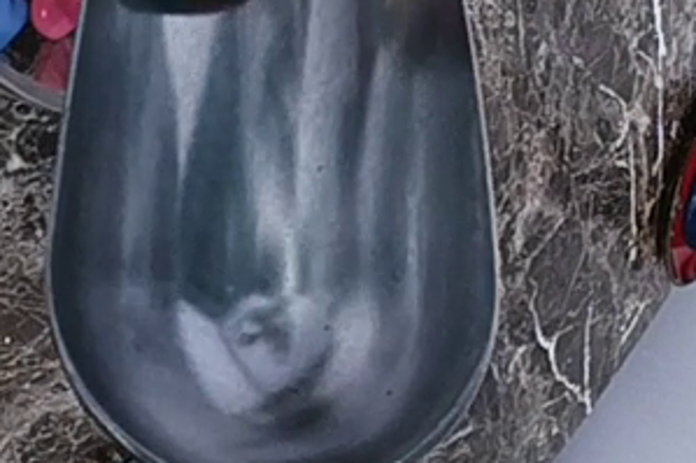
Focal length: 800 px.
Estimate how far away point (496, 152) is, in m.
0.377
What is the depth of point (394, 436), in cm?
9.2
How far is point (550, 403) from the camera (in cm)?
49.6
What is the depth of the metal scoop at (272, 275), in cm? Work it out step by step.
True size ≈ 5.6 cm
Edges: (50, 275), (494, 275)
Apparent size = 494 - 50 = 444 px
Distance = focal length * true size / apparent size = 800 * 5.6 / 444 = 10.1 cm
